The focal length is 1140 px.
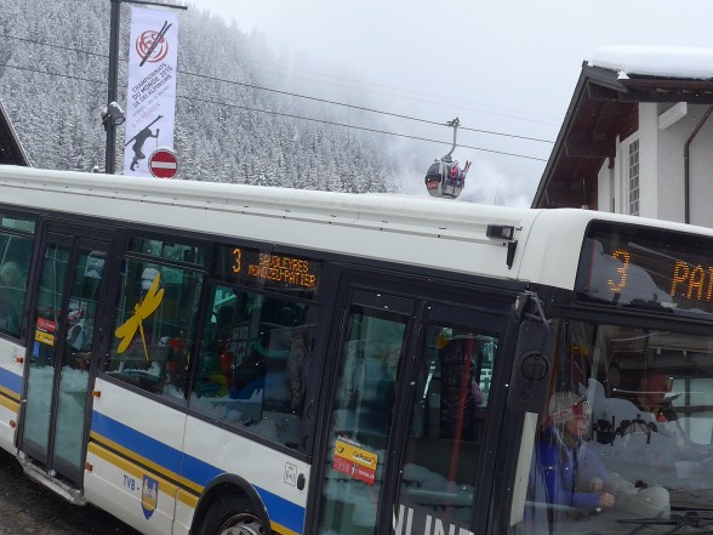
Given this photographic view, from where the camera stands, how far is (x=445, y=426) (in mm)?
5582

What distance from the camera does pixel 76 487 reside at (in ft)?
29.5

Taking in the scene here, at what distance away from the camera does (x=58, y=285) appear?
9.62 metres

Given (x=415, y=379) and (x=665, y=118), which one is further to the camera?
(x=665, y=118)

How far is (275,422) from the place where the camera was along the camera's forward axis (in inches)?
267

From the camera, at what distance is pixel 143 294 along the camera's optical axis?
8.48 meters

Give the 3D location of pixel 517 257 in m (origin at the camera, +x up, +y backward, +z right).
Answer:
(0.04, -5.41, 0.77)

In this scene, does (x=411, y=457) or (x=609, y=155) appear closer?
(x=411, y=457)

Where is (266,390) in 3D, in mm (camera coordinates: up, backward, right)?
(-750, -6937, -550)

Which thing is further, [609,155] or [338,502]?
[609,155]

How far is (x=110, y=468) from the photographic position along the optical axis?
851 cm

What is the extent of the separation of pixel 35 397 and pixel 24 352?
0.44 metres

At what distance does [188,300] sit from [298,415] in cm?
167

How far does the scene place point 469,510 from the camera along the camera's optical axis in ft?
17.5

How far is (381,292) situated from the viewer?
6.25 meters

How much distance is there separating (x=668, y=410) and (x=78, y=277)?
5.51 meters

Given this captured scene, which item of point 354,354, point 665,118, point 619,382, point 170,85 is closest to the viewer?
point 619,382

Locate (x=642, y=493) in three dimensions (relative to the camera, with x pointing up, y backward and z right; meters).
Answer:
(-1.07, -5.33, 1.36)

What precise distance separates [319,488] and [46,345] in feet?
13.5

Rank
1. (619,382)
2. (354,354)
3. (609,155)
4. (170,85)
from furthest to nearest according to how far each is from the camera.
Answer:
1. (609,155)
2. (170,85)
3. (354,354)
4. (619,382)

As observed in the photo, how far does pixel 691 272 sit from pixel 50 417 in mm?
5856

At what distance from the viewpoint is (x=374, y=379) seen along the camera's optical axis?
612cm

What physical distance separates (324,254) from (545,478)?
2.22 metres
